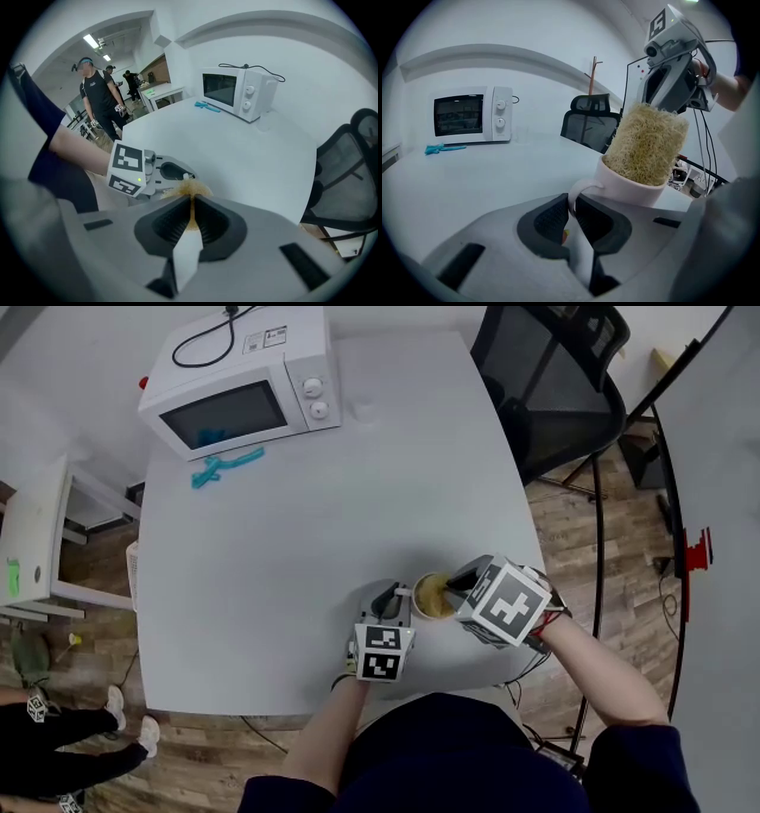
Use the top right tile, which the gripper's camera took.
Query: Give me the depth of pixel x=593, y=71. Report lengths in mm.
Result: 796
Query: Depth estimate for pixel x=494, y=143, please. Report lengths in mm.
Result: 351
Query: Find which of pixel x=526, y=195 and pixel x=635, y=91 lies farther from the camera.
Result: pixel x=635, y=91
